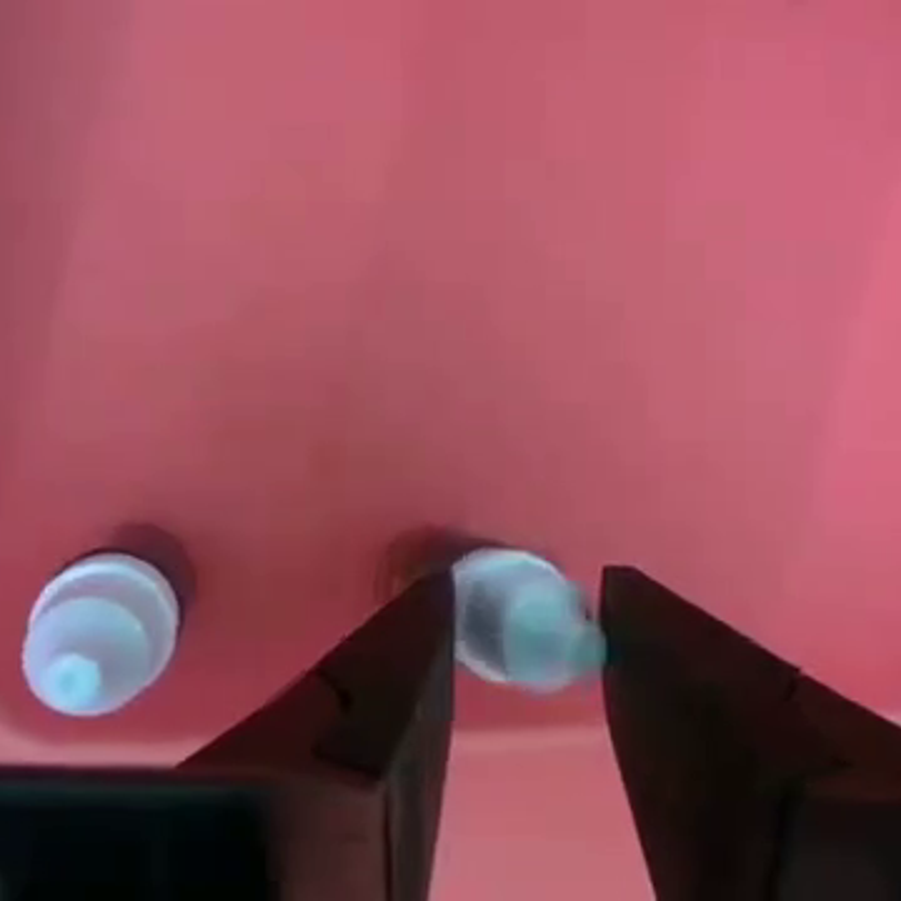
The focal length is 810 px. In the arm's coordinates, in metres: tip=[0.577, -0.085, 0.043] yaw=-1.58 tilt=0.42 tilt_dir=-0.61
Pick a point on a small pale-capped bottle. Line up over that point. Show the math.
Small pale-capped bottle: at (519, 616)
Going straight down, the gripper lands at: (507, 600)
Error right in the image ≈ -0.003 m
Error up in the image ≈ 0.000 m
Image right, in the arm's axes = (cos(yaw), sin(yaw)) = (cos(-1.58), sin(-1.58)) = (-0.009, -1.000)
Image up, in the arm's axes = (-sin(yaw), cos(yaw)) = (1.000, -0.009)
Move = error right · image right + error up · image up = -0.003 · (-0.009, -1.000) + 0.000 · (1.000, -0.009) = (0.000, 0.003) m
New position = tip + move = (0.577, -0.085) + (0.000, 0.003) = (0.577, -0.082) m
Distance to move = √(0.000² + 0.003²) = 0.003 m
Lined up to begin with (within 0.02 m)? 0.003 < 0.02, so yes
